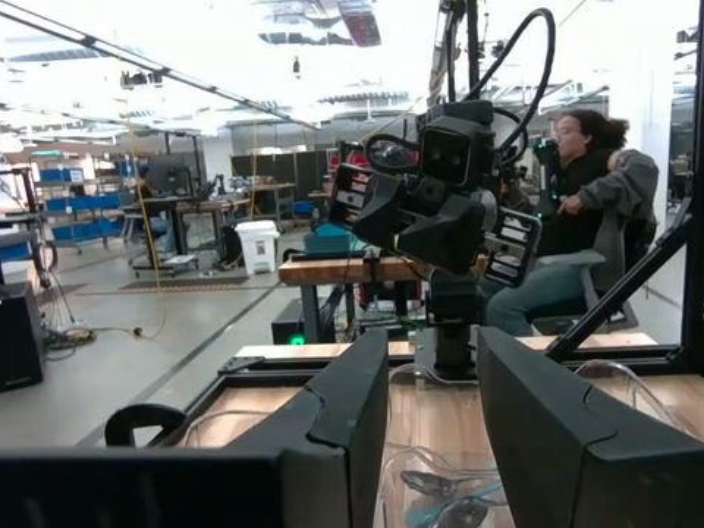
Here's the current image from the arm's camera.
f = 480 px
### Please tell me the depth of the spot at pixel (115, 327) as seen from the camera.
422 centimetres

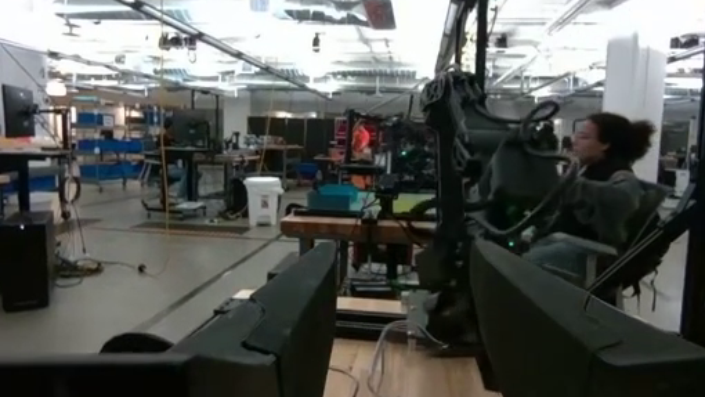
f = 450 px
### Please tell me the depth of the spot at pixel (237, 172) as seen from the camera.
595 centimetres

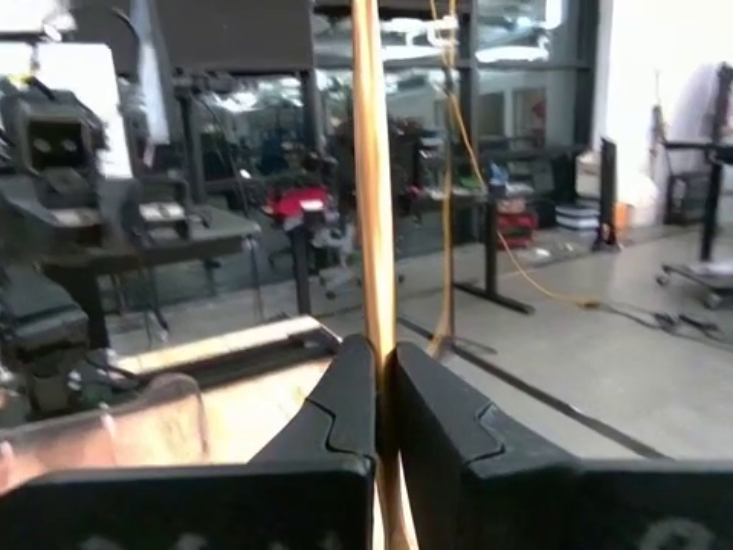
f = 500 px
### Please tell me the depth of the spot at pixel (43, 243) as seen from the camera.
33 centimetres

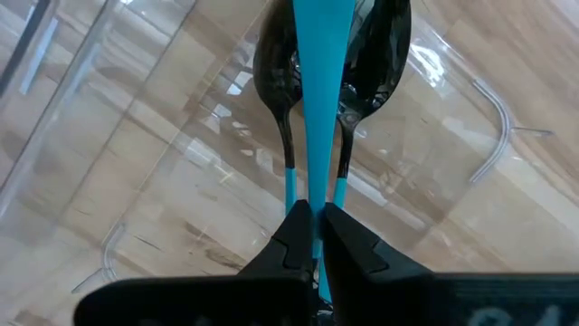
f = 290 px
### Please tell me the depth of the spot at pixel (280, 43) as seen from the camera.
13 centimetres

